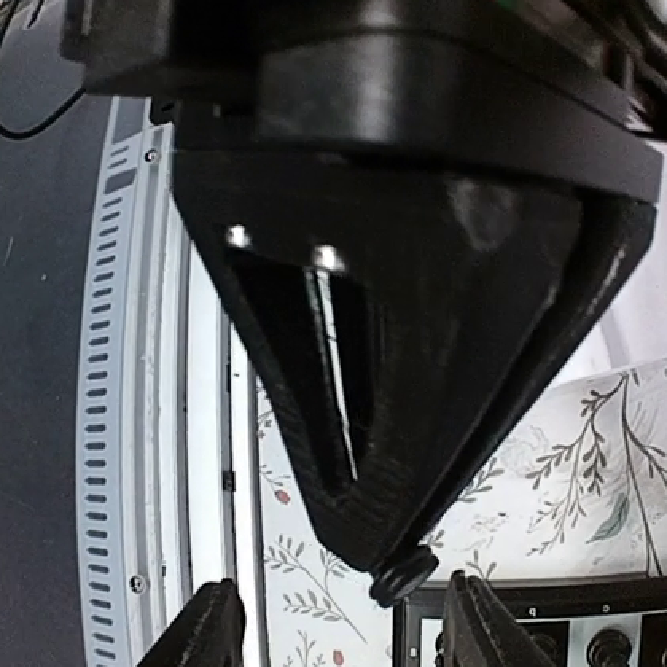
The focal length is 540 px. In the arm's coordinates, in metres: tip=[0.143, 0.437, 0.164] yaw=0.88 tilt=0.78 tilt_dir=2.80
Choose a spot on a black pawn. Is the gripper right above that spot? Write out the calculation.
Black pawn: at (610, 647)
Spot straight below the gripper: (447, 528)
Gap right in the picture ≈ 0.071 m
Gap up in the picture ≈ -0.054 m
Picture right, in the arm's axes = (cos(yaw), sin(yaw)) = (cos(0.88), sin(0.88)) = (0.637, 0.771)
Picture up, in the arm's axes = (-sin(yaw), cos(yaw)) = (-0.771, 0.637)
Move = gap right × picture right + gap up × picture up = 0.071 × (0.637, 0.771) + (-0.054) × (-0.771, 0.637) = (0.087, 0.020) m
New position = tip + move = (0.143, 0.437) + (0.087, 0.020) = (0.230, 0.457) m
Distance to move = √(0.087² + 0.020²) = 0.089 m
Lined up (within 0.02 m)? 0.089 ≥ 0.02, so no
